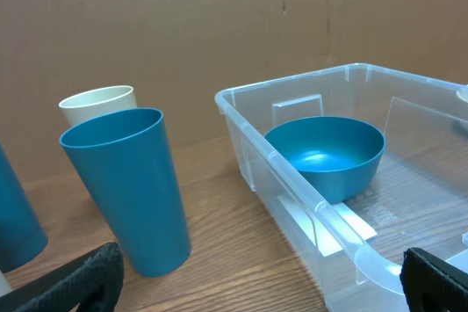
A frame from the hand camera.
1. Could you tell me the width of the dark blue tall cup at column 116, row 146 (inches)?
3.0 inches
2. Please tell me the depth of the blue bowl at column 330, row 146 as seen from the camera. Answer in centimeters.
46.6 centimeters
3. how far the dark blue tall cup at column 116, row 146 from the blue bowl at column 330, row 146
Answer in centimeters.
32.8 centimeters
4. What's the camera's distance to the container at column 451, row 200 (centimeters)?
36.3 centimeters
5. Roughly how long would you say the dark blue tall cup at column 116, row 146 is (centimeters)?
17.8 centimeters
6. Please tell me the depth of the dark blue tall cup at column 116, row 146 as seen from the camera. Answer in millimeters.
229 millimeters
